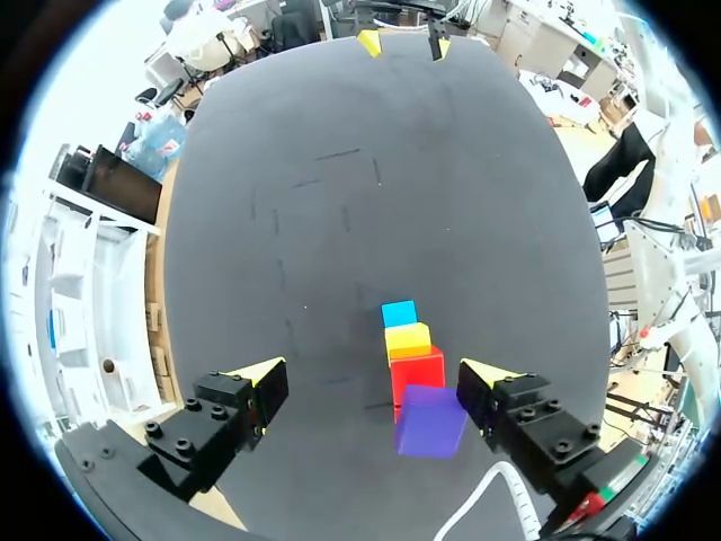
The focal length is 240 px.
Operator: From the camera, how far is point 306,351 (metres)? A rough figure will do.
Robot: 0.25m
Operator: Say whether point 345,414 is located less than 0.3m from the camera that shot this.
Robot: yep
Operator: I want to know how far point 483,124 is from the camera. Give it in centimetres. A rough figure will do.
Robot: 28cm
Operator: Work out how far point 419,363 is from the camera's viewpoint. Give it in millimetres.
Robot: 126mm
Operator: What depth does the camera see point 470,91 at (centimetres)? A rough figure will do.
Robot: 29cm
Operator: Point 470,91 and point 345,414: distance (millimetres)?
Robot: 510mm
